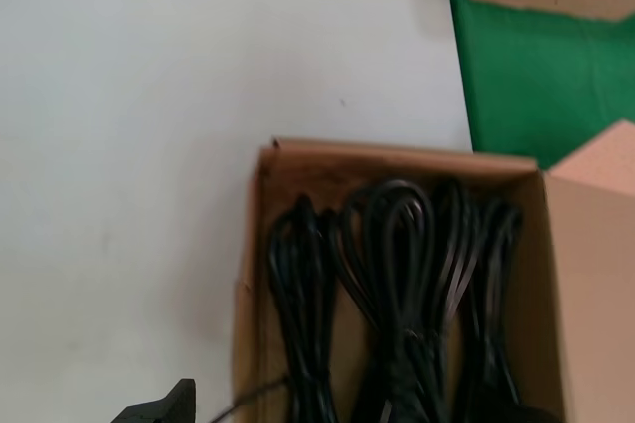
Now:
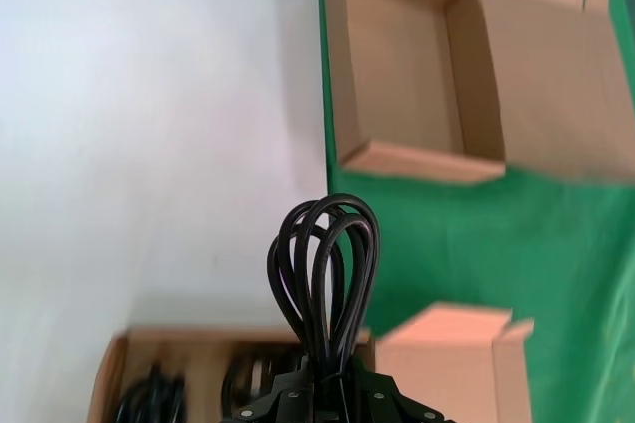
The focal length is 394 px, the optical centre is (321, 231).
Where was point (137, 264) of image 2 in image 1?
[261, 100]
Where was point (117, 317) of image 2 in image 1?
[247, 155]
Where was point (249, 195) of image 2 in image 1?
[371, 29]
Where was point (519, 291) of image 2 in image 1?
out of view
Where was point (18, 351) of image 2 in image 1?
[153, 185]
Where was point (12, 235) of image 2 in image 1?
[132, 66]
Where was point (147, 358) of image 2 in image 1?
[285, 195]
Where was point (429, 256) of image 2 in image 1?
[575, 103]
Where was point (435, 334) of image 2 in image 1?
[606, 171]
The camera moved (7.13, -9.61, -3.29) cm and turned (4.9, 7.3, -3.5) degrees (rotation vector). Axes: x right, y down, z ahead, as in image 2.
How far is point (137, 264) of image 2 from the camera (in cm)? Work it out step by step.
In image 1: (261, 100)
Lens distortion: small
Corrected for the turn = (261, 100) rotated by (-4.9, -7.3, 3.5) degrees = (218, 129)
Parallax in y = 129 − 264 = -135 px
Pixels from centre = 129 − 231 = -102 px
Depth = (focal length × move down − pixels from centre × move ahead) ÷ parallax = (394 × (-9.61) − (-102) × (-3.29)) ÷ (-135) = (-3786.34 − 335.58) ÷ (-135) = -4121.92 ÷ (-135) = 30.5 cm
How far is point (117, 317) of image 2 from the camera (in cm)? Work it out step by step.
In image 1: (247, 155)
Lens distortion: small
Corrected for the turn = (247, 155) rotated by (-4.9, -7.3, 3.5) degrees = (199, 182)
Parallax in y = 182 − 317 = -135 px
Pixels from centre = 182 − 231 = -49 px
Depth = (focal length × move down − pixels from centre × move ahead) ÷ parallax = (394 × (-9.61) − (-49) × (-3.29)) ÷ (-135) = (-3786.34 − 161.21) ÷ (-135) = -3947.55 ÷ (-135) = 29.2 cm
